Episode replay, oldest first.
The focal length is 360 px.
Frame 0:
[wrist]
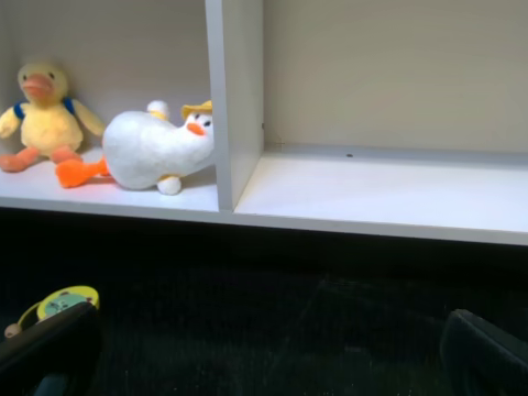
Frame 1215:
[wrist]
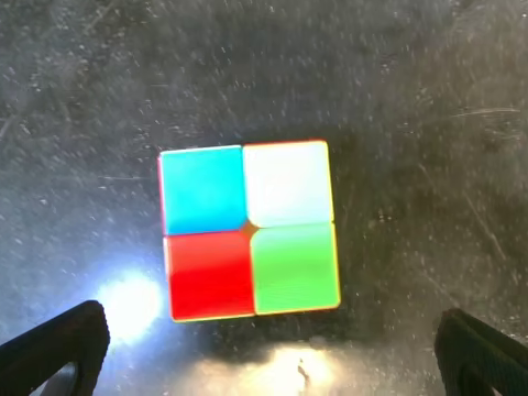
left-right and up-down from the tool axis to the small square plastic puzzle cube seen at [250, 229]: 0.007 m to the left, 0.016 m up
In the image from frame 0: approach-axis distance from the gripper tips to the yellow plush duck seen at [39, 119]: 0.332 m
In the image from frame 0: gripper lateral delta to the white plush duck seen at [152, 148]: 0.116 m to the left
